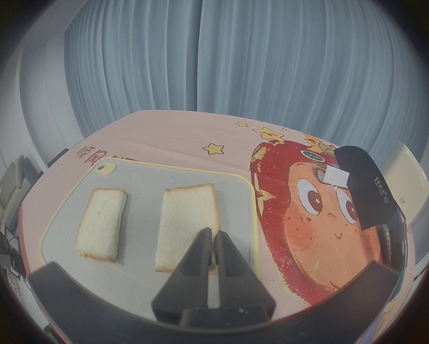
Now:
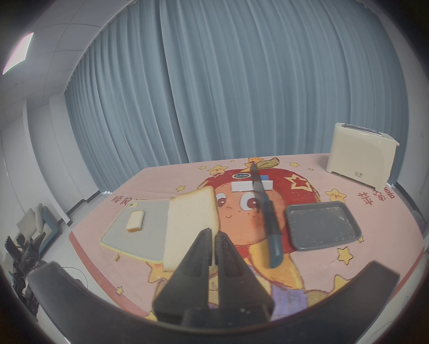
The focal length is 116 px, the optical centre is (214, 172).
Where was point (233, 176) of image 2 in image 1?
[303, 153]
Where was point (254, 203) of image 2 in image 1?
[351, 210]
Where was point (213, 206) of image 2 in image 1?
moved
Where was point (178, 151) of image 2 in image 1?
[186, 102]
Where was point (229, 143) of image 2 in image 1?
[255, 109]
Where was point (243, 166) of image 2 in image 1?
[304, 141]
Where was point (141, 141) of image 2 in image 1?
[140, 83]
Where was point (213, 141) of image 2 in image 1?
[235, 101]
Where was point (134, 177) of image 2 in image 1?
[121, 120]
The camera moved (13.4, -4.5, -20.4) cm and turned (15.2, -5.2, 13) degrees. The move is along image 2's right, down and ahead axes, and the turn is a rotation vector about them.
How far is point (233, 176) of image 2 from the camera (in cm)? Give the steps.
Match in image 1: (303, 153)
Lens distortion: too large to triangulate
Depth ≈ 41.0 cm
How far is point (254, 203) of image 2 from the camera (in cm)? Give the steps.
Match in image 1: (351, 210)
Lens distortion: too large to triangulate
Depth ≈ 27.8 cm
